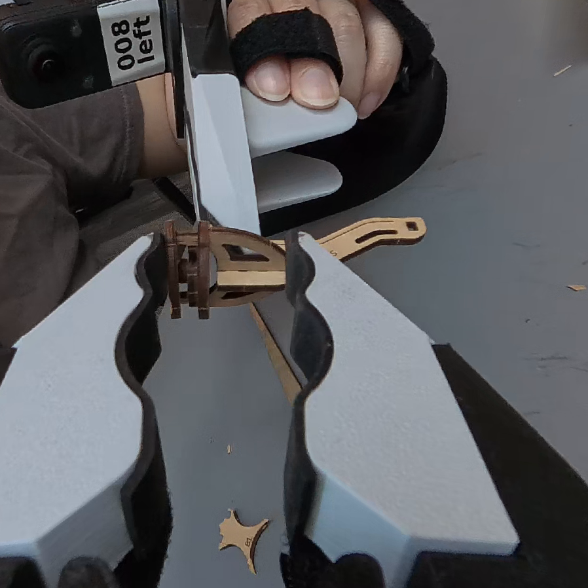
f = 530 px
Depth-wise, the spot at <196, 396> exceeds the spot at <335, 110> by four inches.
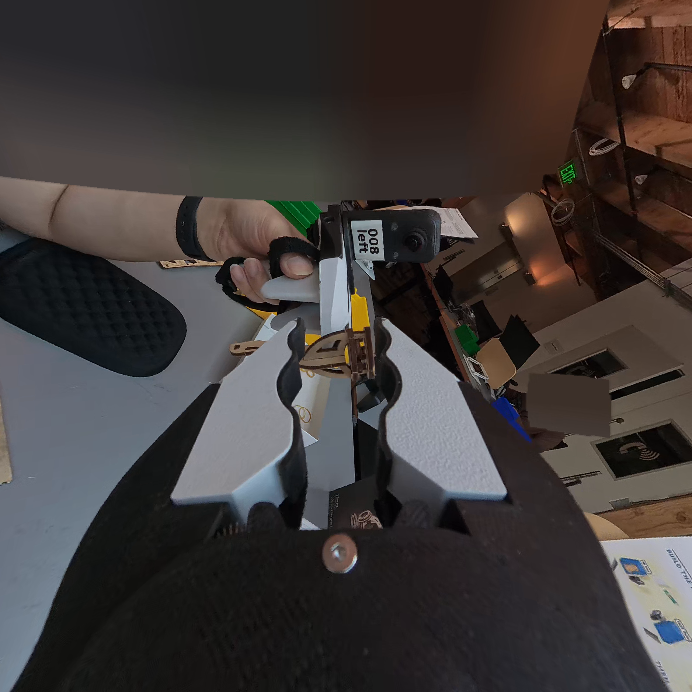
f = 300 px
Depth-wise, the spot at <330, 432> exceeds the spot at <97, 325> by ten inches.
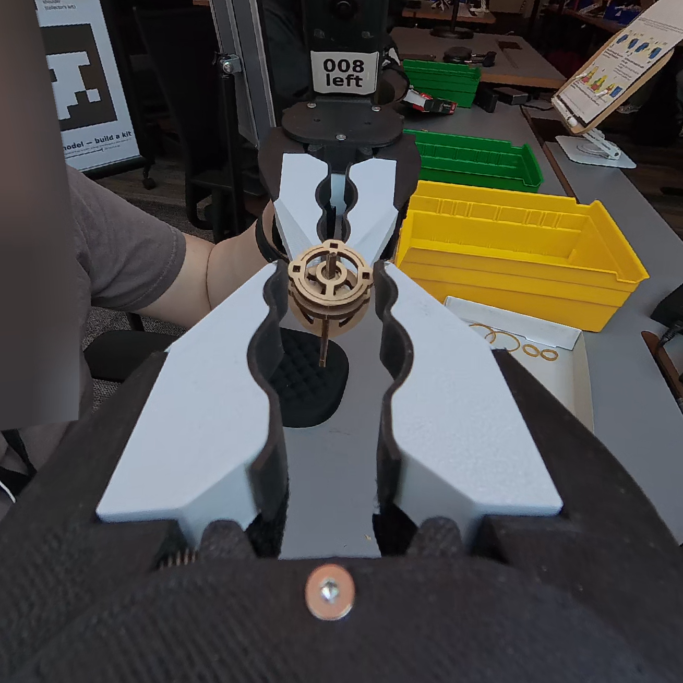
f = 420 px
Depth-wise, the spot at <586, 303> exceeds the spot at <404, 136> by twelve inches.
